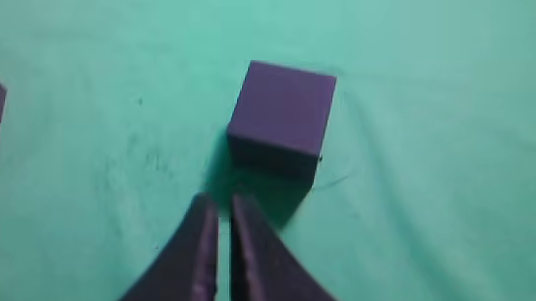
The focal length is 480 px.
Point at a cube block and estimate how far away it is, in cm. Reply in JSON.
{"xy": [283, 117], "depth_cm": 28.2}
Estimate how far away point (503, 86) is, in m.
0.338
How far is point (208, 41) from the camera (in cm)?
38.2
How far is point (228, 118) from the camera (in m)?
0.345
